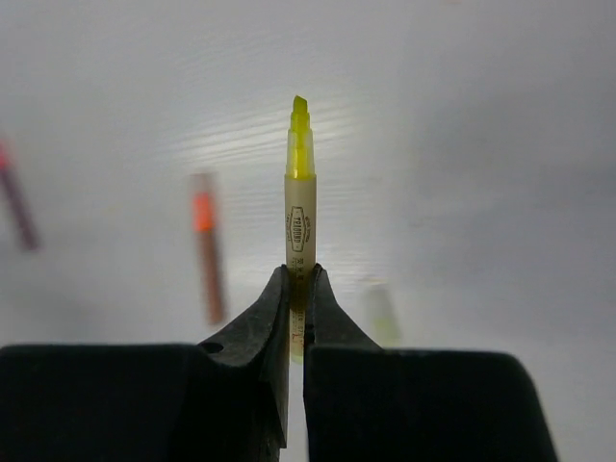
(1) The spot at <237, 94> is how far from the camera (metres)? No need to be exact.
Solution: about 0.23 m
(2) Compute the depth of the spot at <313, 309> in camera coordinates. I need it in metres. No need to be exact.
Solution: about 0.10 m
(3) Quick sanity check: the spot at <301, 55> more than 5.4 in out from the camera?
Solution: yes
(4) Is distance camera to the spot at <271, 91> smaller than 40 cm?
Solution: yes
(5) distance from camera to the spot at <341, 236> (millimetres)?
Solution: about 238 mm
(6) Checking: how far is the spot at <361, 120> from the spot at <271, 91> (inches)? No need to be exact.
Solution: about 2 in
